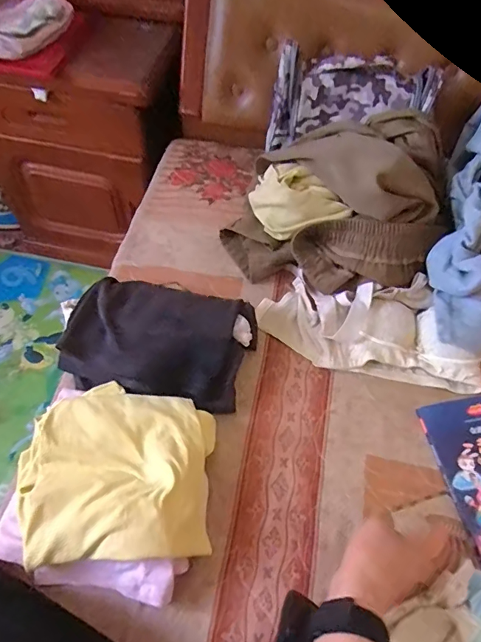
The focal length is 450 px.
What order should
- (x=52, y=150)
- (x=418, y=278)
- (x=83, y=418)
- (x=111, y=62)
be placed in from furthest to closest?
1. (x=52, y=150)
2. (x=111, y=62)
3. (x=418, y=278)
4. (x=83, y=418)

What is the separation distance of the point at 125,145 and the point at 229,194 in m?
0.445

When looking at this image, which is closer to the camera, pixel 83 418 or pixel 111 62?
pixel 83 418

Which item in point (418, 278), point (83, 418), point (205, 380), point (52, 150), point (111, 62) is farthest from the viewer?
point (52, 150)

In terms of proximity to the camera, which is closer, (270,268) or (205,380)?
(205,380)

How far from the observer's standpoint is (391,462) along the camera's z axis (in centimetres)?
57.1

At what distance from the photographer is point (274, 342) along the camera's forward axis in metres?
0.652

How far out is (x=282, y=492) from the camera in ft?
1.805

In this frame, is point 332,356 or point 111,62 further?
point 111,62

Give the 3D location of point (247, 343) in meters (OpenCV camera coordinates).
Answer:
(0.009, 0.030, 0.607)

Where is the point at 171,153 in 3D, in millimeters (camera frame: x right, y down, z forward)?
(-138, -335, 904)

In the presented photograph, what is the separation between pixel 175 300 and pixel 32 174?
2.518 ft

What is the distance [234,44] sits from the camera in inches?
31.88

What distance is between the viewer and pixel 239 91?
875mm

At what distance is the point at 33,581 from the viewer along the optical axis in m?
0.485

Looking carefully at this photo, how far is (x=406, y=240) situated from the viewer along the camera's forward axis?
0.661 meters

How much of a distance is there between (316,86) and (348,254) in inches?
11.14

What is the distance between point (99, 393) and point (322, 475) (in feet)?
0.965

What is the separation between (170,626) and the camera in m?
0.479

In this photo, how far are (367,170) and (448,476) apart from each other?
416 millimetres

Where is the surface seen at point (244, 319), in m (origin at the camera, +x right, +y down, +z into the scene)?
(0.006, -0.002, 0.624)

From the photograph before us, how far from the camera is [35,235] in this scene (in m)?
1.388

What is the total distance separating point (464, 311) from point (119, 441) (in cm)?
48.9
